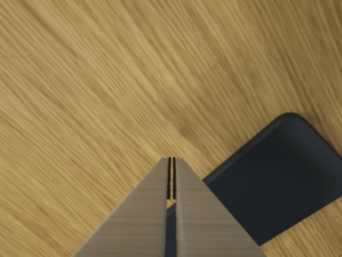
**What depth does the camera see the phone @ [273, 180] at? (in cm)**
Roughly 13.9 cm

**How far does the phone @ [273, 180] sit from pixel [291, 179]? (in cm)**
Roughly 1.2 cm

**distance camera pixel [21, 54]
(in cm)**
Roughly 12.5 cm

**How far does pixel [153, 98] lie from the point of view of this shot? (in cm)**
Roughly 13.0 cm

